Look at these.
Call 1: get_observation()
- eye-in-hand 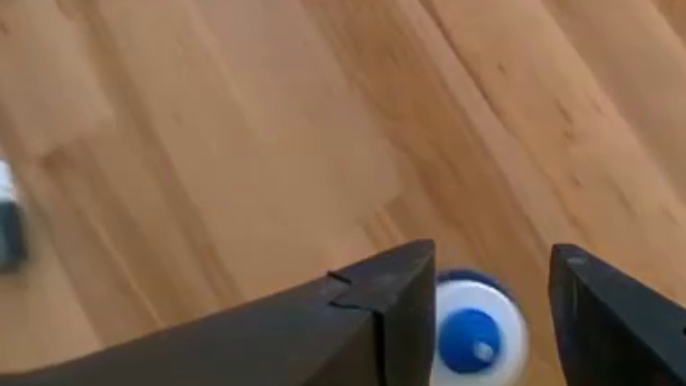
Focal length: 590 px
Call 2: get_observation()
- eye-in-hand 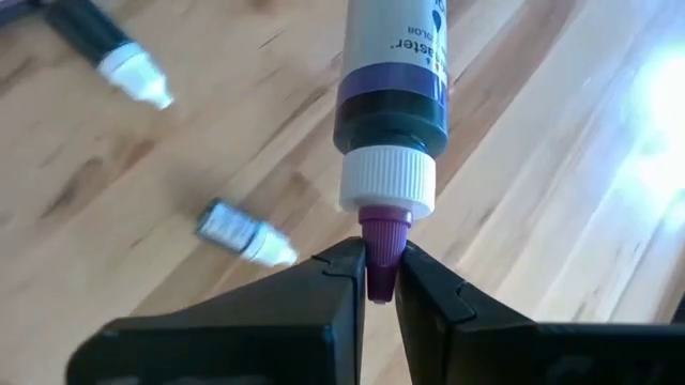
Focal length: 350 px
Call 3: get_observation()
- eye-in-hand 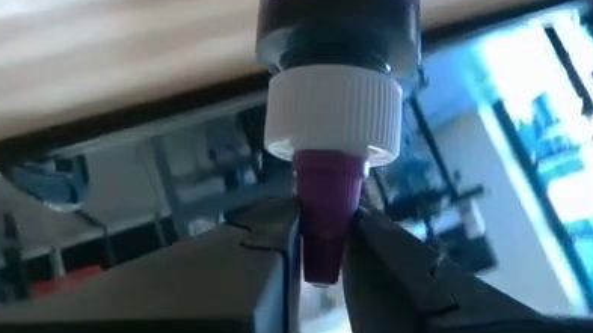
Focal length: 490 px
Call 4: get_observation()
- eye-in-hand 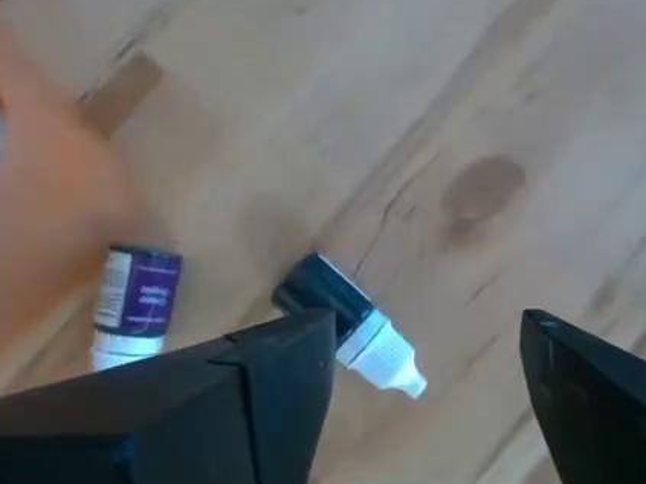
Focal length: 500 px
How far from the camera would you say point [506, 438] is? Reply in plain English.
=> 14 centimetres, roughly.
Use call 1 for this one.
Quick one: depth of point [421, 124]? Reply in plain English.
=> Point [421, 124] sits about 24 centimetres away.
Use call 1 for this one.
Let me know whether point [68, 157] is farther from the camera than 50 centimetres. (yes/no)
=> No.
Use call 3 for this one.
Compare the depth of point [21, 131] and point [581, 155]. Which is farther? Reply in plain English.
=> The farther one is point [581, 155].
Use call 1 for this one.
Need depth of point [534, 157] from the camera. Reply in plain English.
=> Depth: 23 centimetres.
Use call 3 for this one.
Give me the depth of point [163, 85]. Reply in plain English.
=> Approximately 35 centimetres.
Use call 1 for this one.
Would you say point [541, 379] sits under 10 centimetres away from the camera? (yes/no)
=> No.
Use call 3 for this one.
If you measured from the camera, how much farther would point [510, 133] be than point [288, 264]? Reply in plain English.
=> It's 296 centimetres farther away.
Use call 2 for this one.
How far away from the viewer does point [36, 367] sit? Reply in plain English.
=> Its depth is about 14 centimetres.
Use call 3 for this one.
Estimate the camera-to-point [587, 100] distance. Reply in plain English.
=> Depth: 278 centimetres.
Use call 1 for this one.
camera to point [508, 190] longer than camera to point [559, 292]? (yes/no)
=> Yes.
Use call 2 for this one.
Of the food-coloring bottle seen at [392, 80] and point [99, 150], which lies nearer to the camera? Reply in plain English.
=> The closer one is the food-coloring bottle seen at [392, 80].
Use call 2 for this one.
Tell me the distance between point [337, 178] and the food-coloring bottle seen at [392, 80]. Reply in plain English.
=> Looks like 10 centimetres.
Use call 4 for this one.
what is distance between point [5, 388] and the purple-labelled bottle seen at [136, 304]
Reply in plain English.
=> 5 centimetres or so.
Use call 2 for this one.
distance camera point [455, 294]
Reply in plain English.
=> Depth: 7 centimetres.
